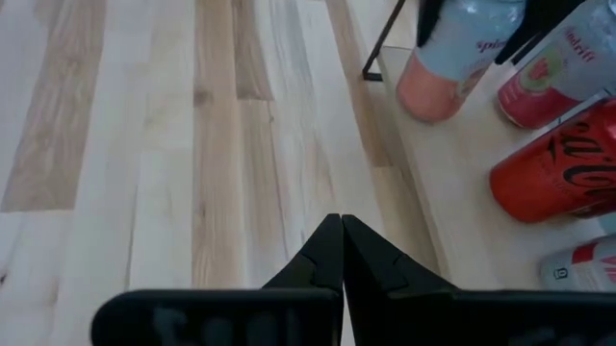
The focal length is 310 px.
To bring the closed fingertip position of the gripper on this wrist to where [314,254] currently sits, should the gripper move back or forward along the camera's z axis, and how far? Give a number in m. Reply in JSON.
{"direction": "back", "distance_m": 0.035}

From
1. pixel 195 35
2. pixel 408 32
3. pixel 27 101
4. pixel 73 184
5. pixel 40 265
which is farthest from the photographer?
pixel 408 32

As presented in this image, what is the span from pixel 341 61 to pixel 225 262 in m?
0.28

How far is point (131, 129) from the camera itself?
28.5 centimetres

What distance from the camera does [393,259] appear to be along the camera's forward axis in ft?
0.24

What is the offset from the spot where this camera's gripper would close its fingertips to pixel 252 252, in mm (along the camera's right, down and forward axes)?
(-60, 46, 153)

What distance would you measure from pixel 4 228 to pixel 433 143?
1.186 feet

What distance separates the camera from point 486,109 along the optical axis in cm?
35.2

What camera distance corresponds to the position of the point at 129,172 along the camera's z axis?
26.7 centimetres

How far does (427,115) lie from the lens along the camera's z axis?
30.0 centimetres

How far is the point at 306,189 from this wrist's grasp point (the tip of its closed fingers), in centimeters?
19.2

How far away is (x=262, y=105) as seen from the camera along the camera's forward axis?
1.095 feet

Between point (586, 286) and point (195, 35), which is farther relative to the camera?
point (195, 35)

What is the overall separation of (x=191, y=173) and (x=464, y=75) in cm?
24.9

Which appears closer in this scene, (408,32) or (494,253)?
(494,253)

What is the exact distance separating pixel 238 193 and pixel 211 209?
0.03m

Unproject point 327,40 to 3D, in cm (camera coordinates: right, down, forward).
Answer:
(2.1, -17.5, 40.6)

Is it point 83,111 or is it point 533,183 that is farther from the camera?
point 83,111

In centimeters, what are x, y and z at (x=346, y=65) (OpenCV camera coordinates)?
(4.5, -13.8, 39.5)

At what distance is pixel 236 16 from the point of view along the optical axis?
1.263 feet

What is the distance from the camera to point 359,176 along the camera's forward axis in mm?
323

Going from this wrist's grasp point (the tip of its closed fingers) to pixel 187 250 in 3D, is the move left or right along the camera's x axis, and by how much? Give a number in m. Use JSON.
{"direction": "left", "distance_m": 0.110}

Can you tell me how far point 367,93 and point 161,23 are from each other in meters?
0.25

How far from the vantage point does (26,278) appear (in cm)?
21.6

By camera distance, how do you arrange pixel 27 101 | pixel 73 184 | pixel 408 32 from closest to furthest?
pixel 73 184 < pixel 27 101 < pixel 408 32

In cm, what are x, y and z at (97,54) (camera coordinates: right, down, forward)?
(-21.5, -12.1, 31.1)

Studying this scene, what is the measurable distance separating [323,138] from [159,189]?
16.7 centimetres
